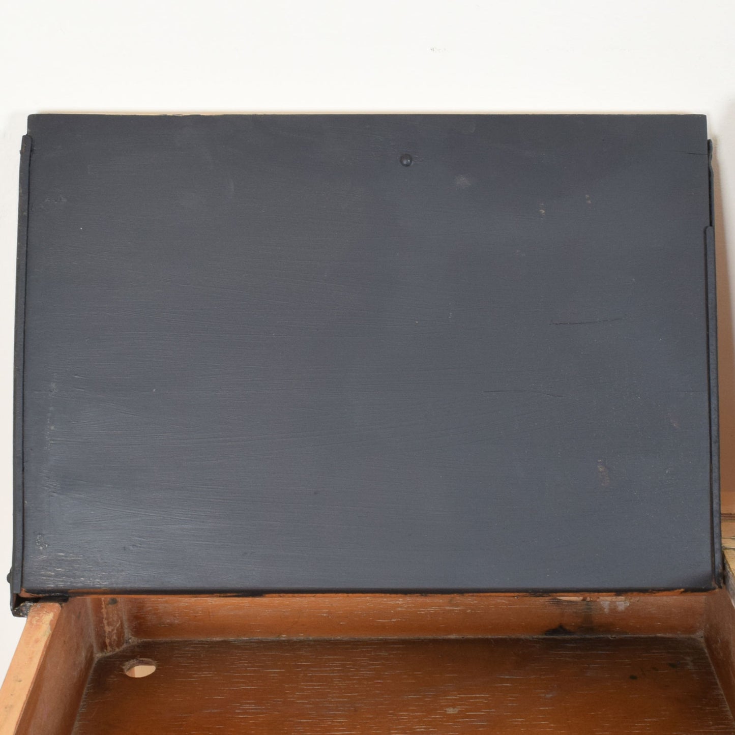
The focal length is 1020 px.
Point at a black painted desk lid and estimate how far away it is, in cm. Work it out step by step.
Pixel: (368, 356)
Endpoints: (18, 356), (712, 351)
Apparent size = √((712 - 18)² + (356 - 351)²) = 694 px
Real size ≈ 58.0 cm
Depth = focal length · real size / apparent size = 1020 · 58.0 / 694 = 85.2 cm
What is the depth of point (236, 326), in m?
0.855
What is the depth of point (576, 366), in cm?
85.0
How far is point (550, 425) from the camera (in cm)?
84.6
